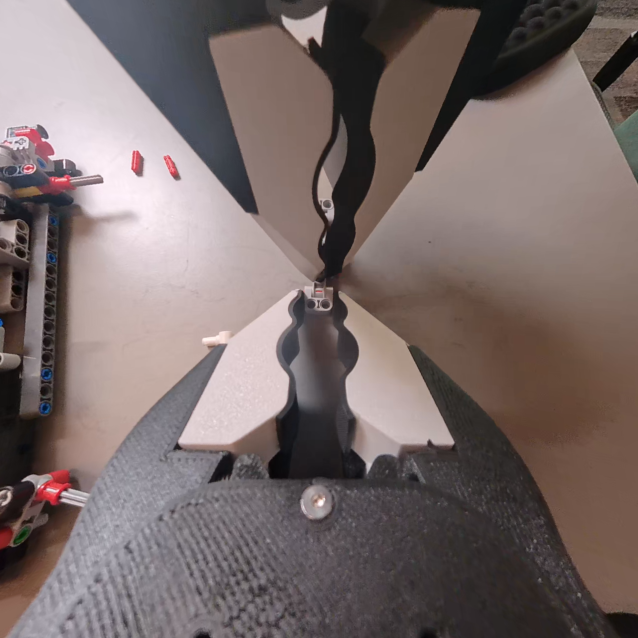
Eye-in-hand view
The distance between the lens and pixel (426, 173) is 7 in.
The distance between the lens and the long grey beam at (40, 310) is 5 in.
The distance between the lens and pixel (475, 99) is 8 in.
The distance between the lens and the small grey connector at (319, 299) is 6 in.
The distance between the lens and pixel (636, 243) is 7 in.
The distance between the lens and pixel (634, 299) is 7 in.
